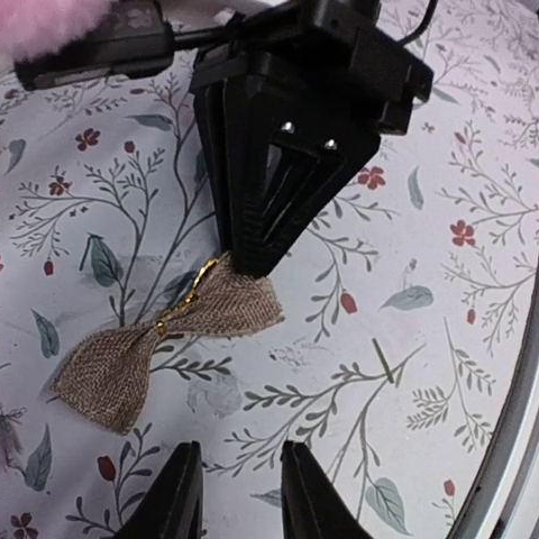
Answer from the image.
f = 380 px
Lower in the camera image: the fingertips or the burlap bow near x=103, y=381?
the fingertips
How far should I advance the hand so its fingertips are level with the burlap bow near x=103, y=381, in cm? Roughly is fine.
5
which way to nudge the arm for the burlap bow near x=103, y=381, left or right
left
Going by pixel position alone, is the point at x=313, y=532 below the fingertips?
yes
